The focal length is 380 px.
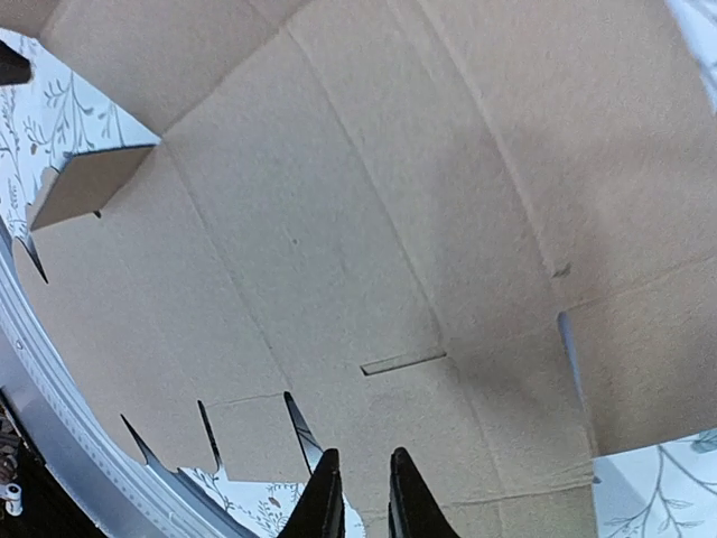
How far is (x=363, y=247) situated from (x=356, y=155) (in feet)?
0.089

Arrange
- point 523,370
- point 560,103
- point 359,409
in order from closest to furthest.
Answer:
point 560,103 → point 523,370 → point 359,409

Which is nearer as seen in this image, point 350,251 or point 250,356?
point 350,251

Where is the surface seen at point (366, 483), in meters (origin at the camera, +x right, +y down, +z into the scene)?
(0.003, 0.095, 0.149)

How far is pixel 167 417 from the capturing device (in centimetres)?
19.1

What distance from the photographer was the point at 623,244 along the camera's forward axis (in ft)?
0.284

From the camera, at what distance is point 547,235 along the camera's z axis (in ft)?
0.308

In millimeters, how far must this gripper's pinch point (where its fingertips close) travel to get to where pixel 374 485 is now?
70

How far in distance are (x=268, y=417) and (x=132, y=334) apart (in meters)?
0.088

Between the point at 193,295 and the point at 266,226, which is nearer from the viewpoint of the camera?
the point at 266,226

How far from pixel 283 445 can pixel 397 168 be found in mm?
130

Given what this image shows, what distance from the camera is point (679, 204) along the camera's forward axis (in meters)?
0.077

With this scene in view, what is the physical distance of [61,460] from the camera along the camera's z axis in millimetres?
380

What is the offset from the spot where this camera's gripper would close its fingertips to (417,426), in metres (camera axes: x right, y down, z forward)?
(0.019, 0.005, 0.036)

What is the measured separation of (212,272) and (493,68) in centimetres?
11.8

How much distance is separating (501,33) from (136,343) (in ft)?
0.688

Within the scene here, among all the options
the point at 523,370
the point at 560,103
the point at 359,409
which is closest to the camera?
the point at 560,103

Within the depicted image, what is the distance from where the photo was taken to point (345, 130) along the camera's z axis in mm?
104

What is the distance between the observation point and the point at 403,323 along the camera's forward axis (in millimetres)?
117

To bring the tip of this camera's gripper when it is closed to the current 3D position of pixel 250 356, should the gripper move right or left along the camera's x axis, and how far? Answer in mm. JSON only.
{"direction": "left", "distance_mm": 45}

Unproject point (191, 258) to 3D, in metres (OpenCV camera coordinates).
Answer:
(-0.067, -0.003, 0.141)

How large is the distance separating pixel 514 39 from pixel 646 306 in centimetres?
8.2

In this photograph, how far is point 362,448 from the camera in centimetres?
14.2

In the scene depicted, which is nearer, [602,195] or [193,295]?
[602,195]

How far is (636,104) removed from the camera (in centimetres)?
7.4

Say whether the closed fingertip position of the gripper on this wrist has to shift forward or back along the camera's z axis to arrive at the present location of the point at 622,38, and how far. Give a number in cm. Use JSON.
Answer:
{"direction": "back", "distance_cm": 2.4}

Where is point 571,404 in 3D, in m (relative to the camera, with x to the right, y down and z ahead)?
(0.069, 0.044, 0.106)
